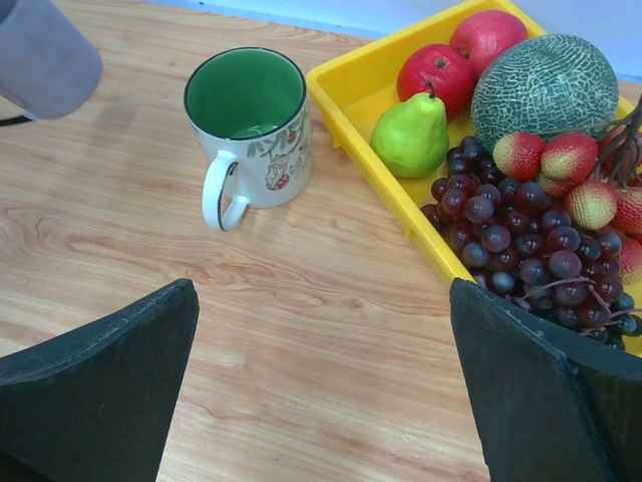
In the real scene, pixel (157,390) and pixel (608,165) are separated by 37.5 centimeters, point to point.
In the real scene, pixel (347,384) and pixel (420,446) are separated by 7.4 centimeters, point to point.
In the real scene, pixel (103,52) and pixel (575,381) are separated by 61.5 centimeters, point to point.
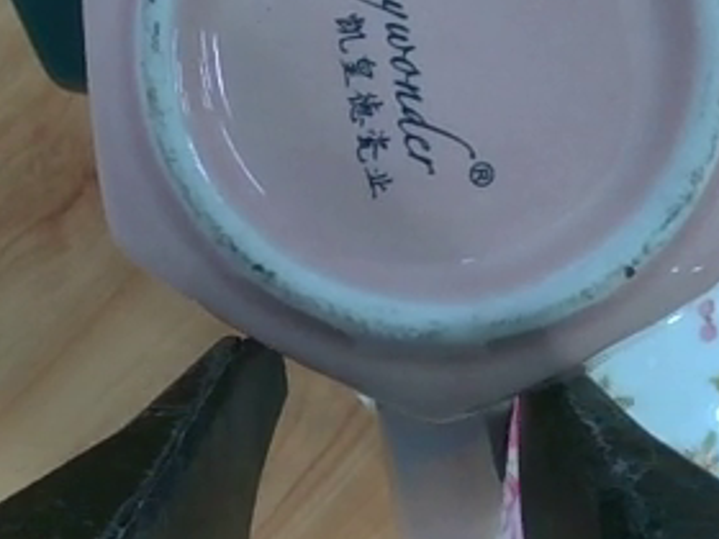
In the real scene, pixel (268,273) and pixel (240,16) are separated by 2.1 centimeters, point to point.
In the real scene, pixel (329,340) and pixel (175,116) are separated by 2.3 centimeters, point to point.
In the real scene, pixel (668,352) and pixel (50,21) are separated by 12.5 centimeters, point to point.
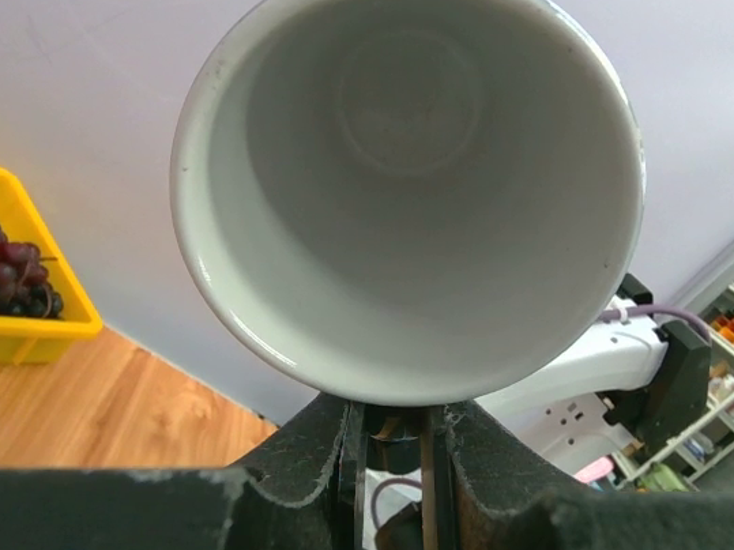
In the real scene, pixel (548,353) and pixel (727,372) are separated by 478.8 centimeters, point to point.
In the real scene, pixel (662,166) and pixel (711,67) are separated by 12.9 centimeters, point to point.
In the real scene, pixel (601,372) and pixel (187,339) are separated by 55.2 centimeters, point to point.
